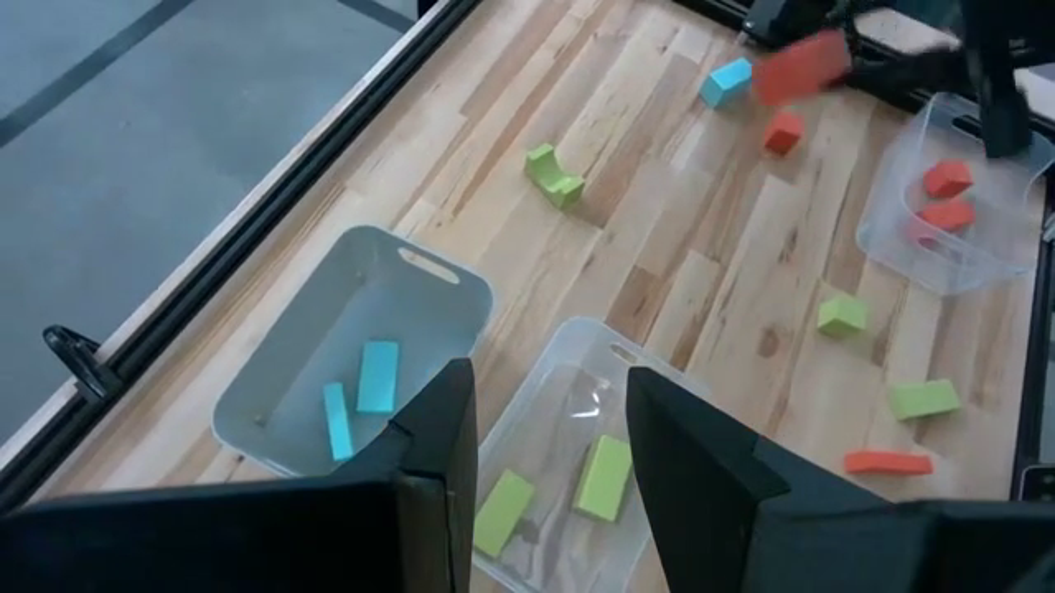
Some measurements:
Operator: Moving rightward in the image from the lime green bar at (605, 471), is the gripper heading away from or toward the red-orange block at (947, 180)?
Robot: Toward.
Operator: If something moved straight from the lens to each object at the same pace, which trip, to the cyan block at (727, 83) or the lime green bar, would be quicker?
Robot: The lime green bar.
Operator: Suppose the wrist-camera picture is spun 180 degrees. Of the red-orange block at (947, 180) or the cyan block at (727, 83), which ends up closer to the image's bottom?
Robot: The cyan block.
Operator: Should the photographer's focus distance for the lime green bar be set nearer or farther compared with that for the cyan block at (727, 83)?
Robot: Nearer.
